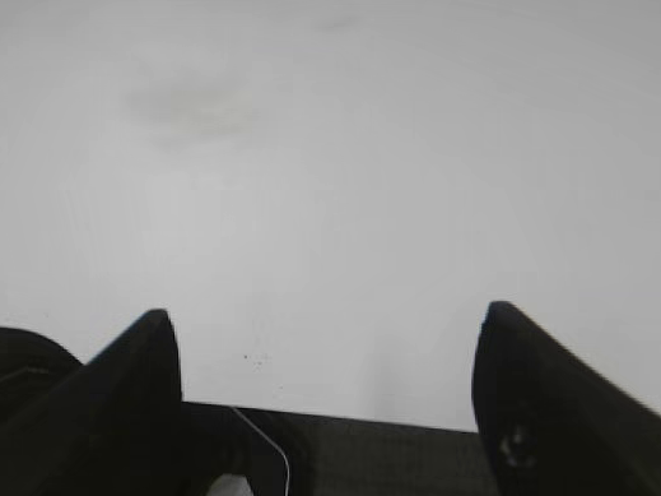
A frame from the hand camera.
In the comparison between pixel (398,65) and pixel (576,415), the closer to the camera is pixel (576,415).
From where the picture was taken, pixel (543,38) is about 31 cm away.
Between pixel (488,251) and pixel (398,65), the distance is 10 cm.
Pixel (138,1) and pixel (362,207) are 15 cm apart.
